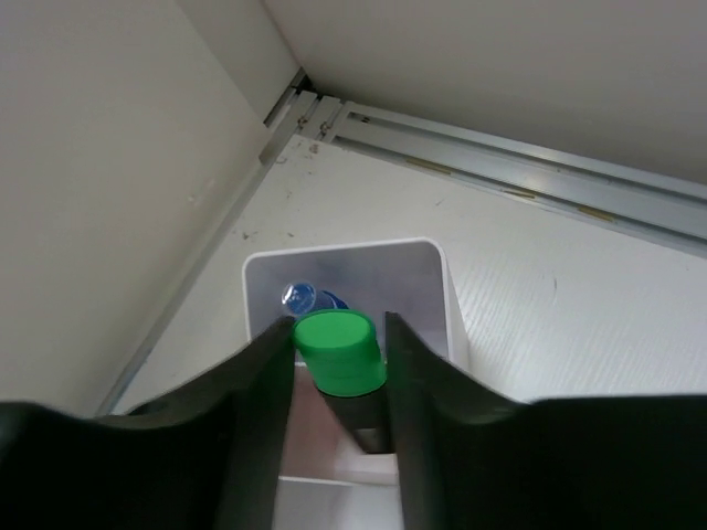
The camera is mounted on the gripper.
<question>Tell me how far it is between the blue-capped bottle located at (298, 296) and the green-ended highlighter located at (335, 351).</question>
<answer>6.3 cm</answer>
<question>which one closer to camera, the blue-capped bottle located at (298, 296) or pixel (677, 433)?</question>
<answer>pixel (677, 433)</answer>
<question>Looking at this photo, would you say the white box located at (442, 289) is nearer to the camera than the green-ended highlighter located at (335, 351)?</question>
<answer>no</answer>
